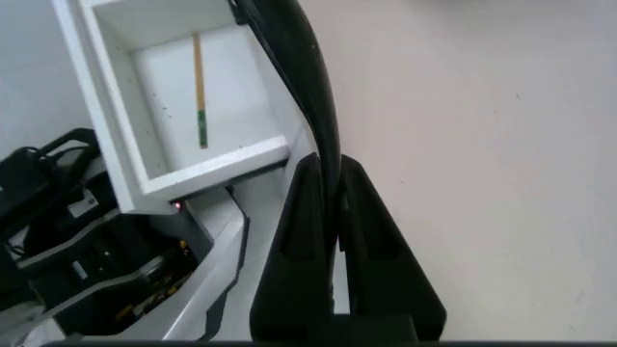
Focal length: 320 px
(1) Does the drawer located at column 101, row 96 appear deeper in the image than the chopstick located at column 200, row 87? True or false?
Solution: False
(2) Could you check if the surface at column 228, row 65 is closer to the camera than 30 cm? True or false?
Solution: False
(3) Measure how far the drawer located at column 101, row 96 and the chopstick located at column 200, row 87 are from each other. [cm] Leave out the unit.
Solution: 19.6
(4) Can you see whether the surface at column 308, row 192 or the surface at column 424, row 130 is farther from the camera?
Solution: surface at column 424, row 130
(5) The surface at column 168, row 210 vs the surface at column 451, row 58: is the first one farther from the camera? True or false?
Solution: True
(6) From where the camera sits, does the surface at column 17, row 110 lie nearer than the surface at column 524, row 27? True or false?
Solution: False
